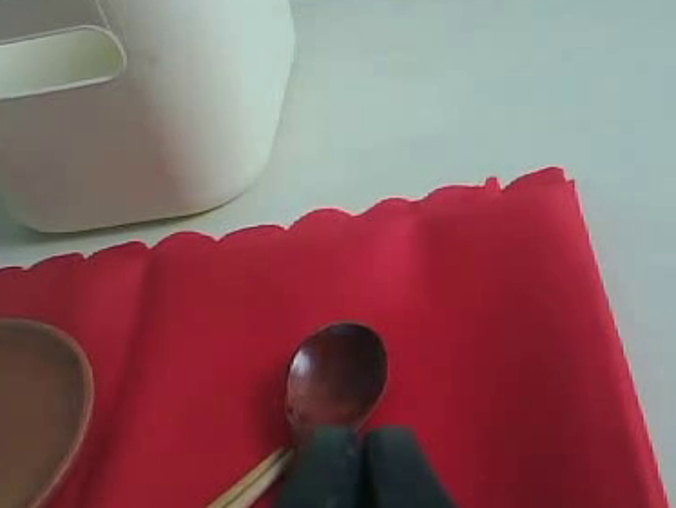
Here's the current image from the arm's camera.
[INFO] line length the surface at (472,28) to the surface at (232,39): 200 mm
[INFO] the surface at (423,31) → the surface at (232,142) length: 193 mm
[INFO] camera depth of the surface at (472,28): 590 mm
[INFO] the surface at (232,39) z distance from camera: 454 mm
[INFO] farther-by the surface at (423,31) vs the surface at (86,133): 149 mm
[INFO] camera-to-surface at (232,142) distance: 474 mm
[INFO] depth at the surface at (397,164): 483 mm
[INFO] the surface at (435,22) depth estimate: 606 mm
